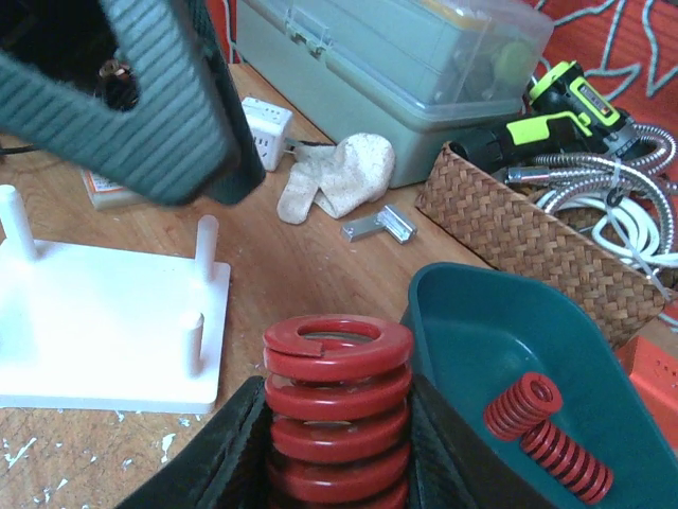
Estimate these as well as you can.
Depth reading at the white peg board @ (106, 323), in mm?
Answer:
About 269 mm from the camera.
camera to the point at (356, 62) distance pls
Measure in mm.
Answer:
Roughly 474 mm from the viewpoint.
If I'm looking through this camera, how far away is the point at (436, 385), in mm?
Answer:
Approximately 318 mm.
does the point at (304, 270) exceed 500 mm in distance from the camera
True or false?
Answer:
false
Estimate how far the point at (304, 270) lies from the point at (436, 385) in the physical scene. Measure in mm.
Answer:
My estimate is 149 mm.
